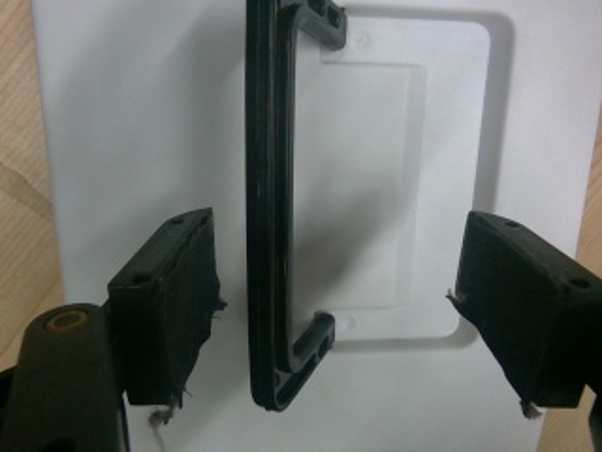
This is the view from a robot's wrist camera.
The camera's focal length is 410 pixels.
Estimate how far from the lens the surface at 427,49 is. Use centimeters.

About 12.9 cm.

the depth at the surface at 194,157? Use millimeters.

About 130 mm.

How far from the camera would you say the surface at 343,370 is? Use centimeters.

About 14.9 cm.

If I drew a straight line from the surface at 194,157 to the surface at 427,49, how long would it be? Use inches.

About 3.2 in.

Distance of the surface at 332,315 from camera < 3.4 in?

Nope.

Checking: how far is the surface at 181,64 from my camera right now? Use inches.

About 4.9 in.

